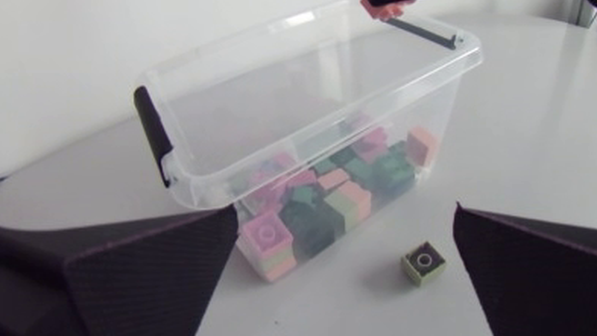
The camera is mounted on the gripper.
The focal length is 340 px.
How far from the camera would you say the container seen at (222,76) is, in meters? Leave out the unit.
0.337
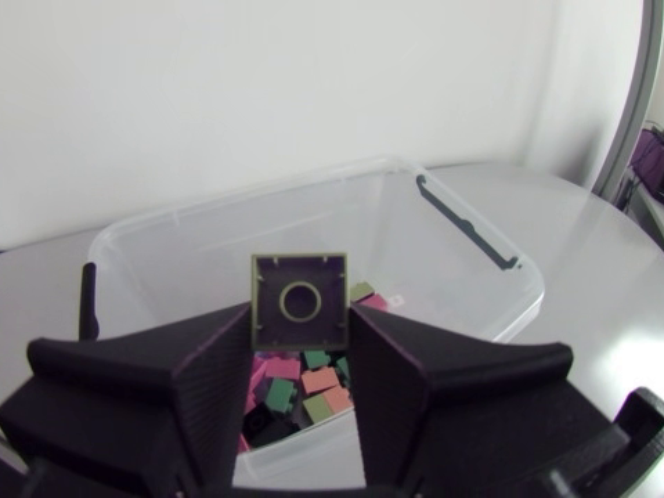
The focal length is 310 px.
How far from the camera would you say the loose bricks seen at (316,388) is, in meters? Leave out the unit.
0.266
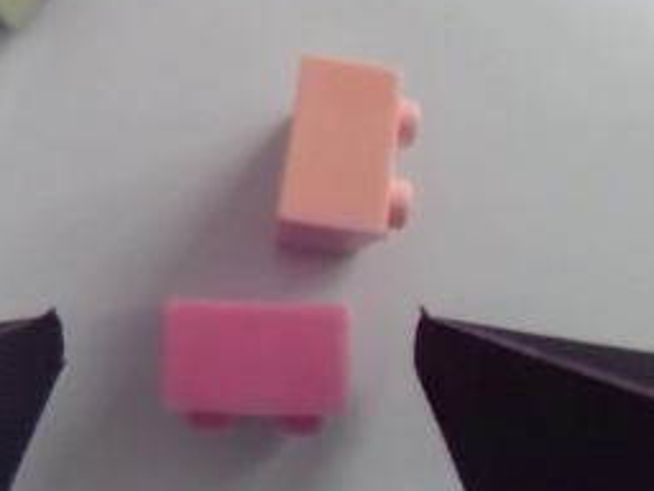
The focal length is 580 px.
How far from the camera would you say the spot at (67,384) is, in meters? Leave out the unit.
0.121
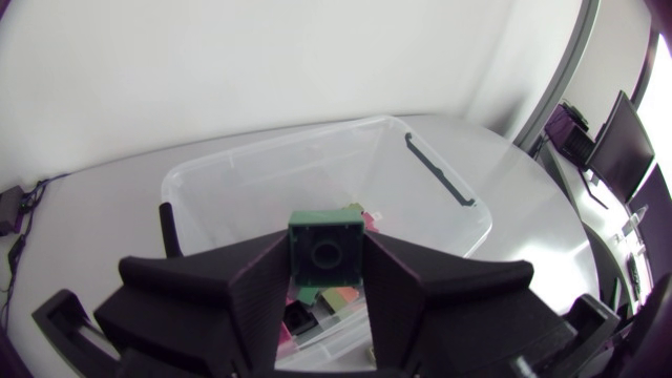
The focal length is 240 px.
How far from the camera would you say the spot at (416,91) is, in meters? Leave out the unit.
0.626
